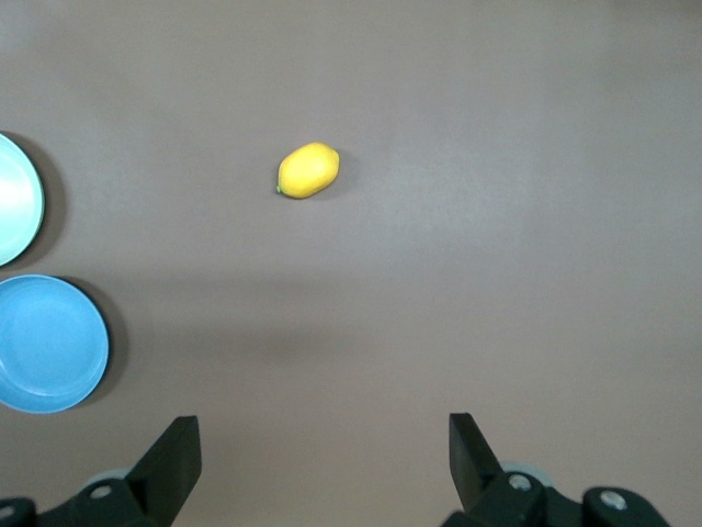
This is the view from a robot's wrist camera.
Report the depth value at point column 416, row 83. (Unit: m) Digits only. 0.578
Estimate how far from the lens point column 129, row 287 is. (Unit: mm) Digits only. 605
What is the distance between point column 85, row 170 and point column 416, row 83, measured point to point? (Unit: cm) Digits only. 47.7
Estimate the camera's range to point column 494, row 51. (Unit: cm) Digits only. 57.2
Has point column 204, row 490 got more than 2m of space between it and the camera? no
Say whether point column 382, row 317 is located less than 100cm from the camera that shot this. yes
